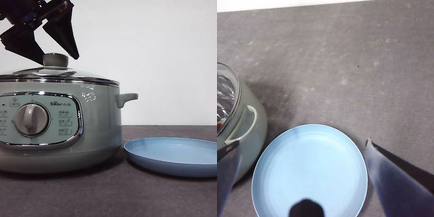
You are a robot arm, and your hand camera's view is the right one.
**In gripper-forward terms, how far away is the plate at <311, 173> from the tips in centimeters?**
about 19 cm

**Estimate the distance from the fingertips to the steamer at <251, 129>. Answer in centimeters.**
about 20 cm

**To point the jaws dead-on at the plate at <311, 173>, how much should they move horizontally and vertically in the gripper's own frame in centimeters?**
right: 2 cm, down: 18 cm

